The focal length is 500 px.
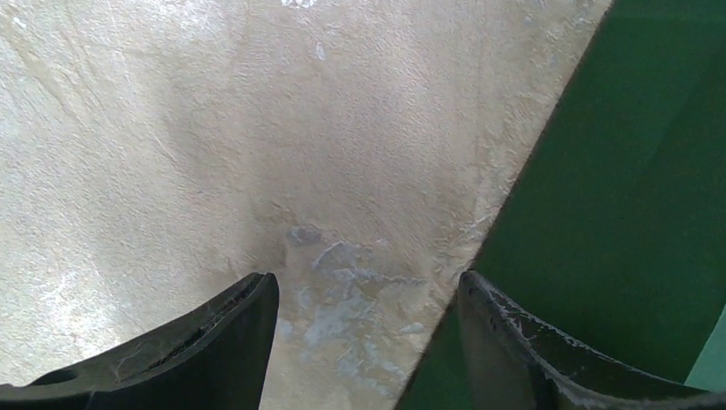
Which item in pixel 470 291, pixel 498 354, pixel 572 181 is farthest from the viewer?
pixel 572 181

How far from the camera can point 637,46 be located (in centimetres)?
14.7

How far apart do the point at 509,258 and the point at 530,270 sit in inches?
0.47

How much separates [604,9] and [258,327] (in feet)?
0.499

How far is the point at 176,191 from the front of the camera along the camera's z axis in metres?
0.148

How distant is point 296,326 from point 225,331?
0.070 m

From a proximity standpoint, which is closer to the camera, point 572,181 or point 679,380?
point 679,380

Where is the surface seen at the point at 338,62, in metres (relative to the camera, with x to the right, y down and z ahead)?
(-0.007, -0.043, 0.149)

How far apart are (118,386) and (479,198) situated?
132 mm

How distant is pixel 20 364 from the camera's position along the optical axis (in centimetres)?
15.1

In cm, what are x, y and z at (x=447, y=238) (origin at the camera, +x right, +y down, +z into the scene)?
(3.0, 1.2, 17.5)

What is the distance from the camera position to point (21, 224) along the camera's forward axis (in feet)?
0.460

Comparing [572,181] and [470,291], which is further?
[572,181]

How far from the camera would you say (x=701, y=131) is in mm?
117

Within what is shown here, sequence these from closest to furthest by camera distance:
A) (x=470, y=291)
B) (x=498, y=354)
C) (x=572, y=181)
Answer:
1. (x=498, y=354)
2. (x=470, y=291)
3. (x=572, y=181)

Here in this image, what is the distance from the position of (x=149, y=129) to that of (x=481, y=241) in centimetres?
11.4

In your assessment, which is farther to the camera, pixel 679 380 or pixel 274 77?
pixel 274 77

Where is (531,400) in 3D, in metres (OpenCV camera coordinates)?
(0.025, 0.029, 0.073)

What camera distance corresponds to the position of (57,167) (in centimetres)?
13.8

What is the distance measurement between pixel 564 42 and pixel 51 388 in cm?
16.7

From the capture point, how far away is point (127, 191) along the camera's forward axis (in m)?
0.144

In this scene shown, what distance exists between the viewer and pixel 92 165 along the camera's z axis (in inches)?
5.52

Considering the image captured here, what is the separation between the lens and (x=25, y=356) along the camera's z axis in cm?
15.0
